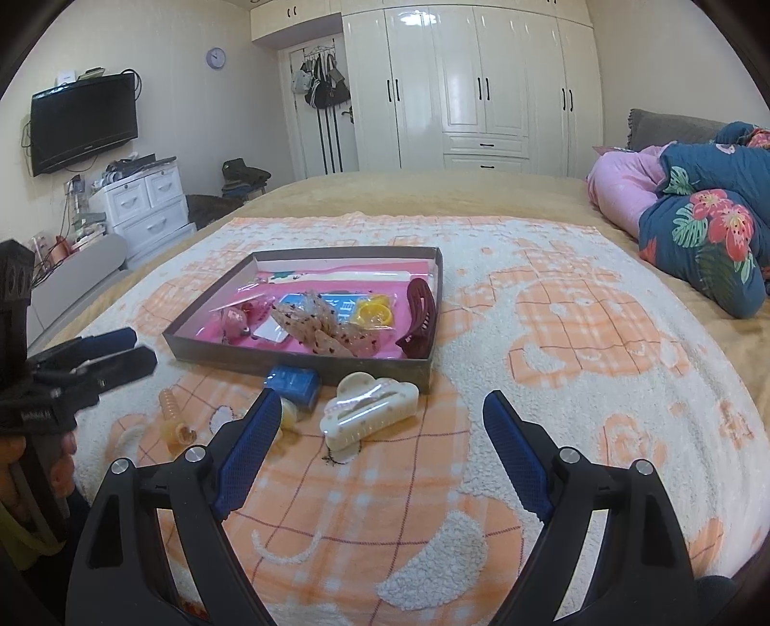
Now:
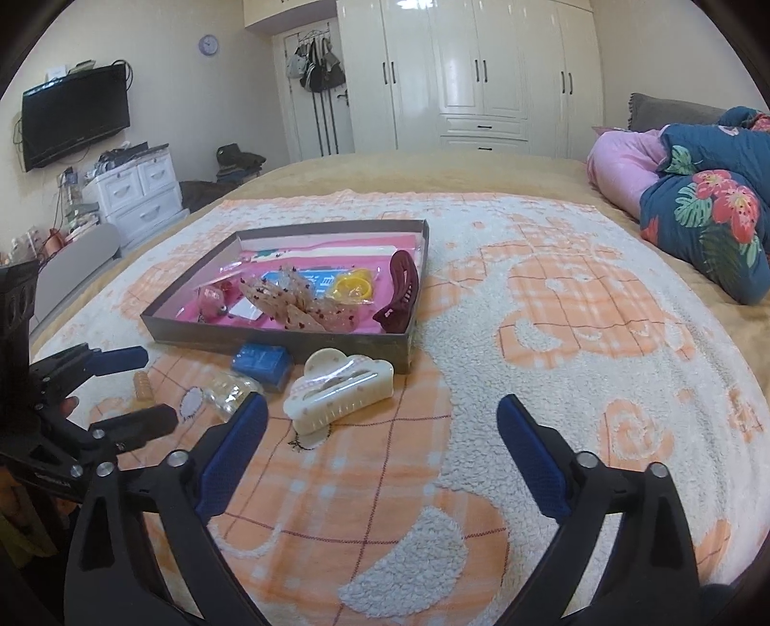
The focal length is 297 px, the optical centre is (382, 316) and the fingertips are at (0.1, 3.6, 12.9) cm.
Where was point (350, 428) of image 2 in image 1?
[379, 444]
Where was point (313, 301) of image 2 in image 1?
[337, 326]
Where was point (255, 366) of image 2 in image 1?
[287, 387]
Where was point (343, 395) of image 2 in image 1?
[375, 415]
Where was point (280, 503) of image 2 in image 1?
[319, 512]
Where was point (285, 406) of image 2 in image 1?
[322, 425]
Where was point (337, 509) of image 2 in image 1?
[372, 516]
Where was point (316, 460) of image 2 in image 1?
[350, 473]
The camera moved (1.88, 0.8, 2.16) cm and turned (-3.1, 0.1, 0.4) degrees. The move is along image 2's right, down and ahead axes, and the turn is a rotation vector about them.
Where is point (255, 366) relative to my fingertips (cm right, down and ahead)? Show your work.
Same point in image 1: (287, 387)
Lens distortion: too large to triangulate
Estimated depth ≈ 20.3 cm
Right of the camera ≈ -9.4 cm
Down from the camera ≈ 3.7 cm
Offset = (right, down, depth) - fingertips = (-9.4, 3.7, 20.3) - (0.1, 3.6, 12.9) = (-9.5, 0.1, 7.4) cm
If I closed now, would that point be between the fingertips? no
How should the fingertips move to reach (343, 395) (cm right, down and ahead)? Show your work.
Same point in image 1: (375, 415)
Lens distortion: small
With the camera's turn undone = (375, 415) rotated by (3.1, -0.1, -0.4) degrees = (375, 397)
Disparity in x = 375 - 343 = 32 px
Pixels from centre = 375 - 382 = -7 px
Depth = (focal length * move right - pixels from centre * move ahead) / disparity = (297 * 1.88 - (-7) * 2.16) / 32 = (558.36 - (-15.12)) / 32 = 573.48 / 32 = 17.9 cm
Right of the camera = (x - centre x) * depth / focal length = (343 - 382) * 17.9 / 297 = -2.4 cm
Down from the camera = (y - centre y) * depth / focal length = (395 - 316) * 17.9 / 297 = 4.8 cm
Offset = (right, down, depth) - fingertips = (-2.4, 4.8, 17.9) - (0.1, 3.6, 12.9) = (-2.5, 1.2, 5.0) cm
If I closed now, would that point be between the fingertips? no
